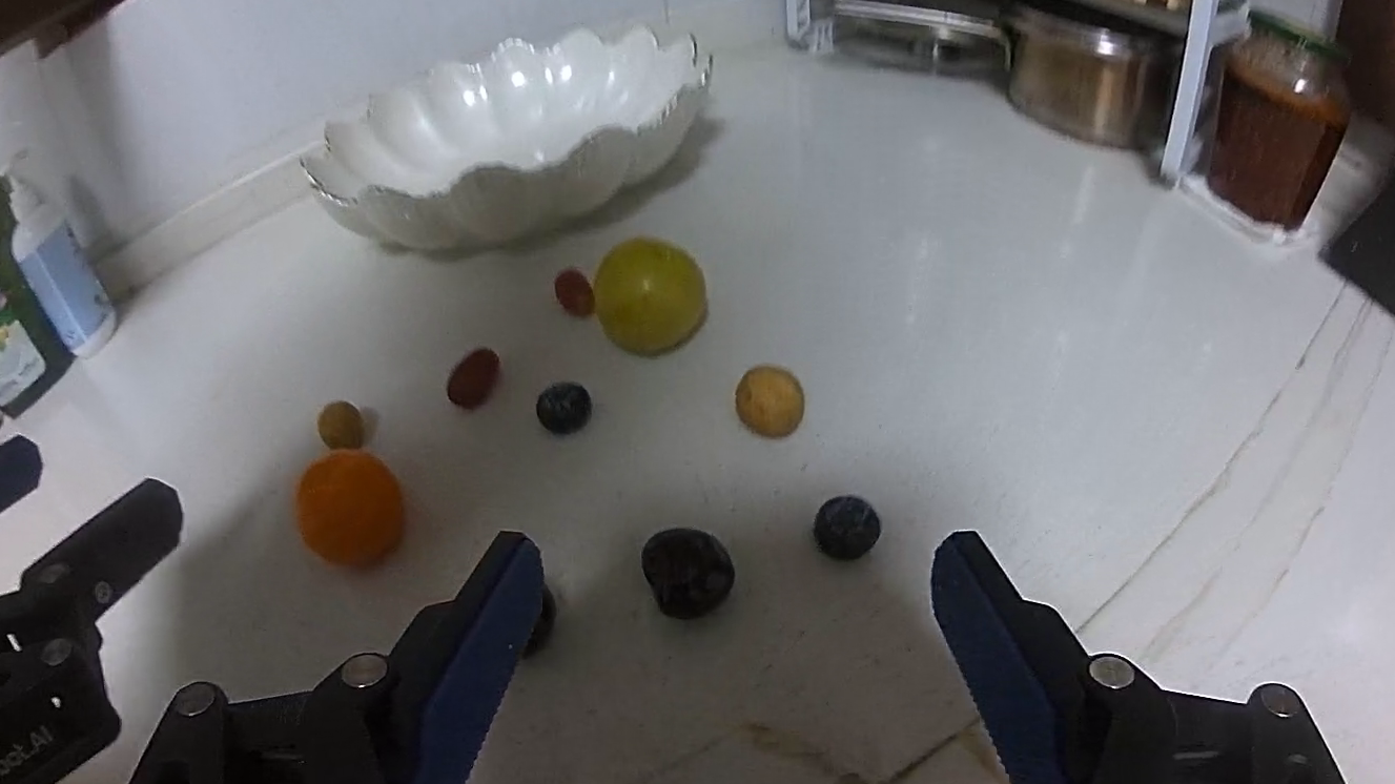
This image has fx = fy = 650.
Q: Splitting the image with a vertical line between the blueberry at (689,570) and the jar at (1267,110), is the blueberry in the left or right part?
Options: left | right
A: left
Q: If a robot wrongly reported which side of the blueberry the jar is on, what did it report, left or right?
Options: left | right
A: left
Q: Counting pixel rows from the top of the image, which of the blueberry or the jar has the lower row index?
Options: the blueberry | the jar
A: the jar
Q: Would a camera move just long enough to touch the blueberry be too short to touch the jar?
Options: yes | no
A: yes
